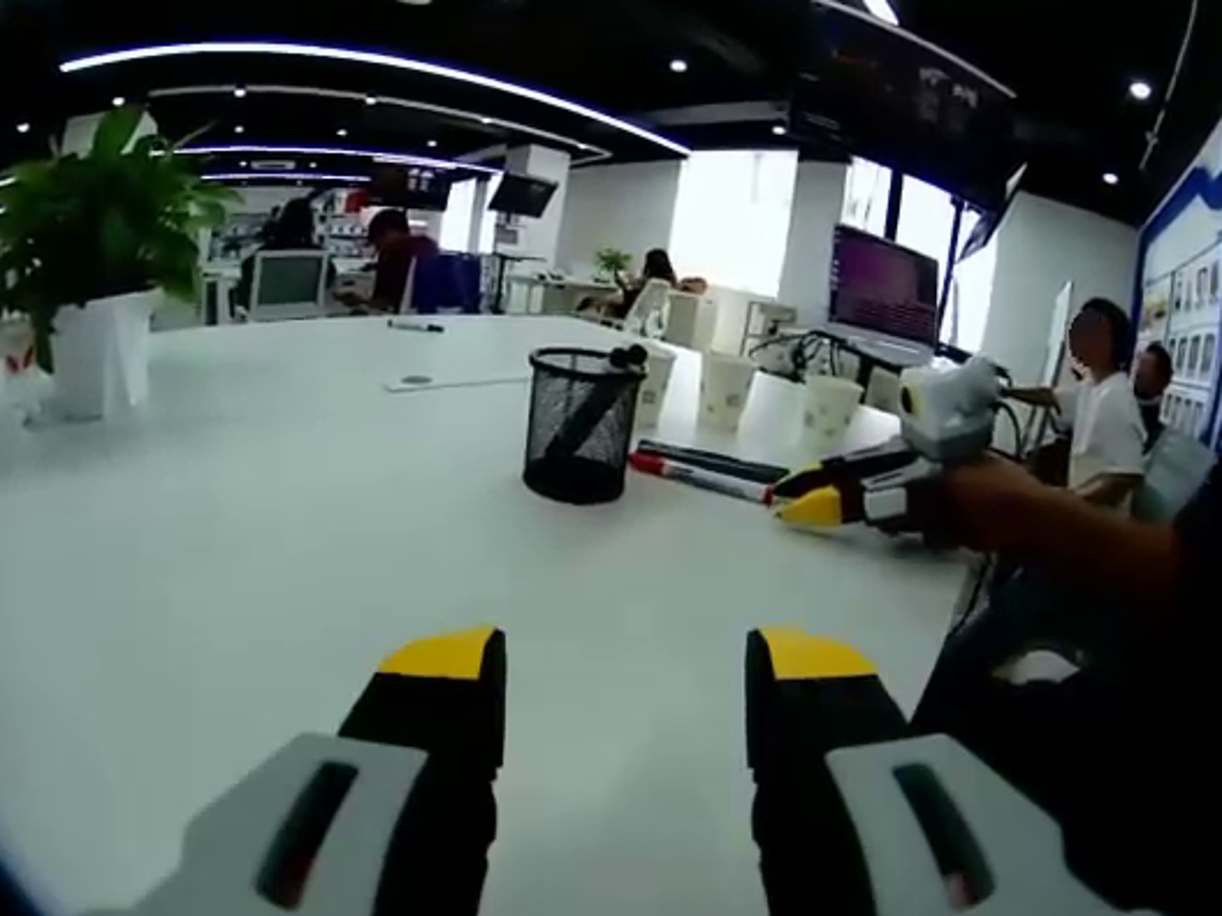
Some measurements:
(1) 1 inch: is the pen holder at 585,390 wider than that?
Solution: Yep
